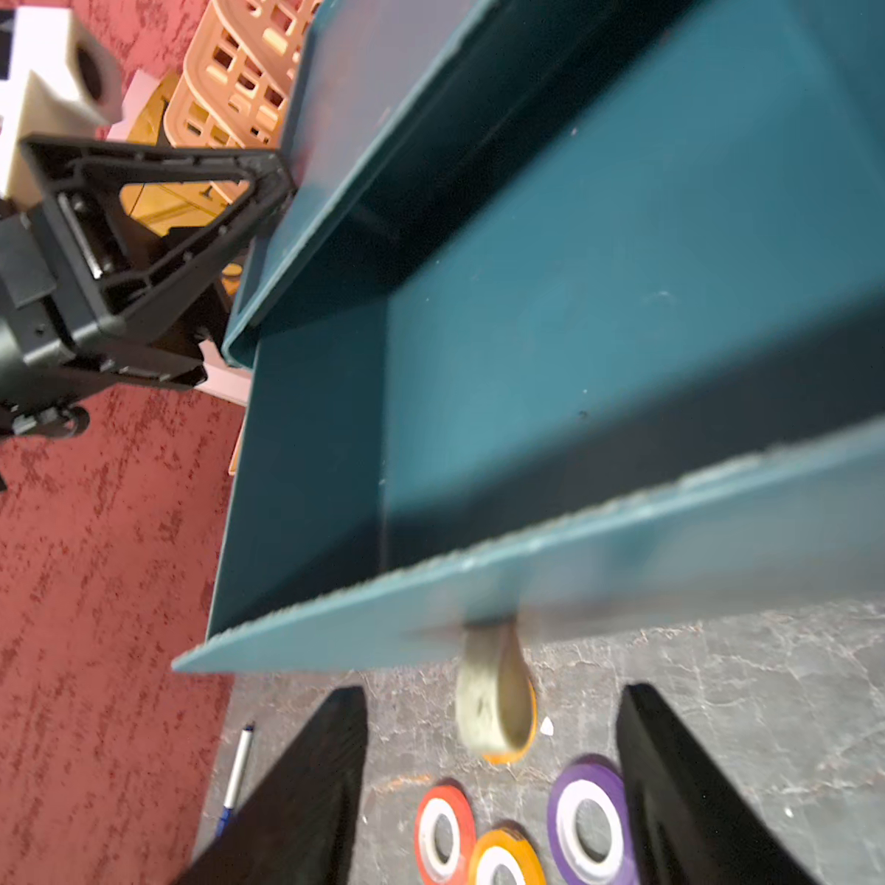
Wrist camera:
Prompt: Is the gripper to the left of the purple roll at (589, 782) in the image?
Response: yes

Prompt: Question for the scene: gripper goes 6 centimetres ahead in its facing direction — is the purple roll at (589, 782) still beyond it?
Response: yes

